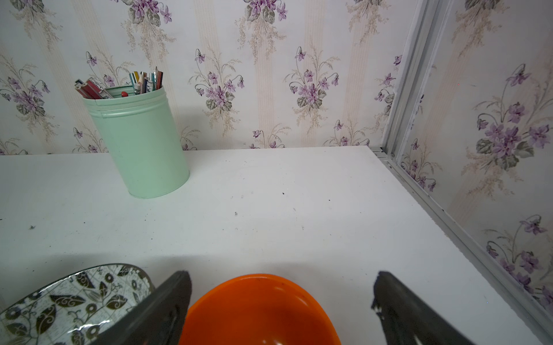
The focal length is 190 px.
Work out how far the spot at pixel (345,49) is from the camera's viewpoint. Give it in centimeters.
Somewhere near 42.5cm.
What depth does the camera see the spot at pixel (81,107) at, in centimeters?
About 46.3cm.
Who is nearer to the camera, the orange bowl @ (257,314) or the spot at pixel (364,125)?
It looks like the orange bowl @ (257,314) is nearer.
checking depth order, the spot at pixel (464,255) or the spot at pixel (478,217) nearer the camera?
It looks like the spot at pixel (464,255) is nearer.
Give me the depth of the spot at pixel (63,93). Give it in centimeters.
44.9cm from the camera.
